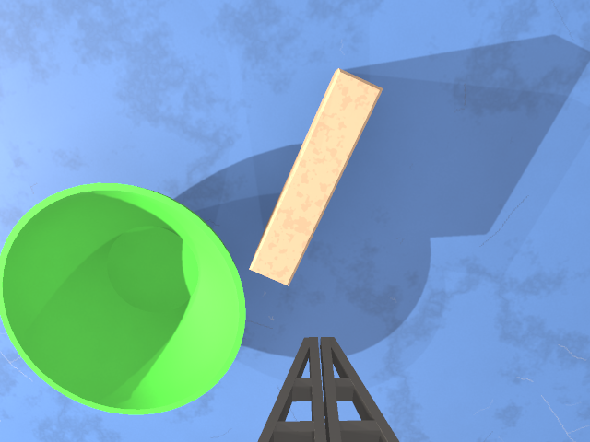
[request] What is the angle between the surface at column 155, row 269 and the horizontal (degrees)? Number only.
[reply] 0
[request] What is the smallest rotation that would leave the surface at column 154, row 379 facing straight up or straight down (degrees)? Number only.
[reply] 60
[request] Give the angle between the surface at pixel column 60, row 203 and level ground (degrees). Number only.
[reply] 68
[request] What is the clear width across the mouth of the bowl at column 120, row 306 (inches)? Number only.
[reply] 3.3
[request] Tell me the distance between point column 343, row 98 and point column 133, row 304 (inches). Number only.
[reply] 4.9
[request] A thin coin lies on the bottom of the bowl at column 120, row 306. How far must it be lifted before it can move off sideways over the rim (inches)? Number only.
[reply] 1.3
